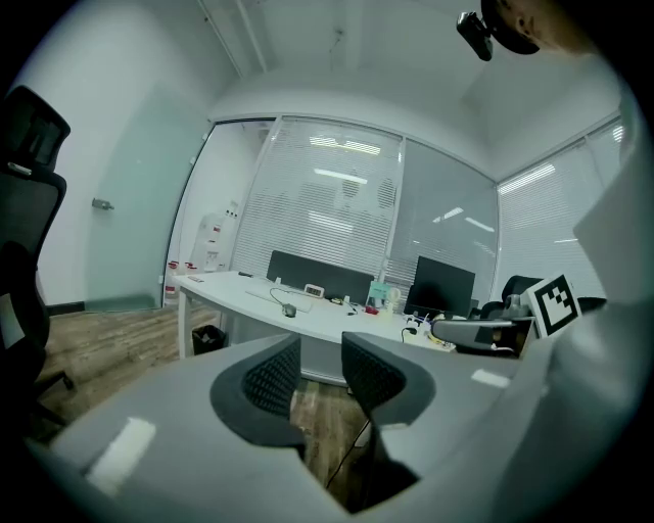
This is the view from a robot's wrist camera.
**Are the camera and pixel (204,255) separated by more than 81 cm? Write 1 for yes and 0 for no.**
1

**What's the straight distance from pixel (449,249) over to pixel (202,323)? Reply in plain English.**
Just about 267.6 cm.

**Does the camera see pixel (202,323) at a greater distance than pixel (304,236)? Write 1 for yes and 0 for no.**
1

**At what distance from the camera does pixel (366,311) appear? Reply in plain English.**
It's roughly 102.5 cm from the lens.

